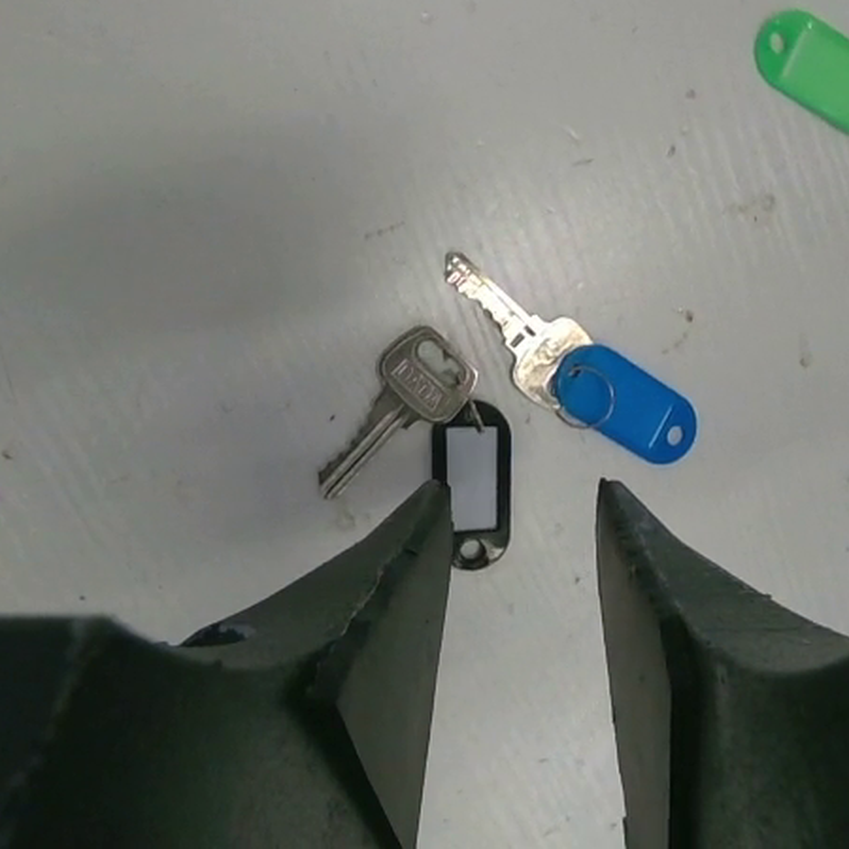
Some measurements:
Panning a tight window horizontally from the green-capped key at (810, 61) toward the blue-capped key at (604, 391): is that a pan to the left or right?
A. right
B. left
B. left
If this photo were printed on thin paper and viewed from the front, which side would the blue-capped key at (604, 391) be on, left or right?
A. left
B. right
B. right
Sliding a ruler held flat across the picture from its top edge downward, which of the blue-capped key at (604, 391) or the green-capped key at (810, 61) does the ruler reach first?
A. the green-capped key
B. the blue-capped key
A. the green-capped key
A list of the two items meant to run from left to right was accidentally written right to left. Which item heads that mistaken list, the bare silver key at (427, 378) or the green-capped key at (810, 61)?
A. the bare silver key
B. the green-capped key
B. the green-capped key
